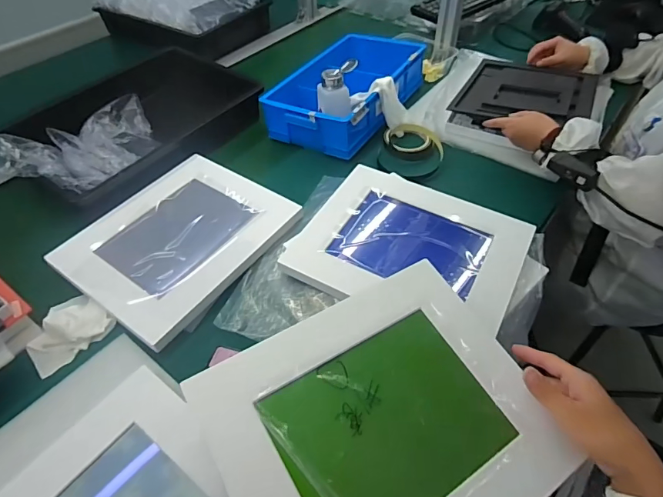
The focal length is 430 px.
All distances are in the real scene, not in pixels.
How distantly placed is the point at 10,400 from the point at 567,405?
2.029ft

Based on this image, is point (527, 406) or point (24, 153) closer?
point (527, 406)

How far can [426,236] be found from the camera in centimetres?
63.6

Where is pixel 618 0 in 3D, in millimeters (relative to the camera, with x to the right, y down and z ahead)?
(799, -691, 1200)

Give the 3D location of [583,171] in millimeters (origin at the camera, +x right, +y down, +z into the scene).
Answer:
(367, -113, 628)

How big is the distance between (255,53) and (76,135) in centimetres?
60.2

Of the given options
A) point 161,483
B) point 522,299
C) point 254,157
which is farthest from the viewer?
point 254,157

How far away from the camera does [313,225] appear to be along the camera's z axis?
660mm

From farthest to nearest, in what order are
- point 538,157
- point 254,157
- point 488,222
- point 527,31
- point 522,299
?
1. point 527,31
2. point 254,157
3. point 538,157
4. point 488,222
5. point 522,299

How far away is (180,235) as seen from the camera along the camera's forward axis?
66.9cm

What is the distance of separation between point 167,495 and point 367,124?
65.5 centimetres

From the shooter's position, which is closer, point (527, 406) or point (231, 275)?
point (527, 406)

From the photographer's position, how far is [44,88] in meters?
1.294

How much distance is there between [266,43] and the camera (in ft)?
3.953

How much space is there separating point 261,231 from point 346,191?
0.152m

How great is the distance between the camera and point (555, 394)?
1.340 ft

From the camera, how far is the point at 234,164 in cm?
81.1

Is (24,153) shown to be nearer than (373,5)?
Yes

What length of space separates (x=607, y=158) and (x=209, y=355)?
63.8 cm

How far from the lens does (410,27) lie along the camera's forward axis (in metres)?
1.189

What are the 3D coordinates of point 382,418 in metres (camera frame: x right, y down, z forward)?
(0.047, 0.158, 0.402)

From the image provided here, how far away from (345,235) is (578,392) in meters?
0.354

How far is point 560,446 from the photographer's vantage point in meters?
0.401
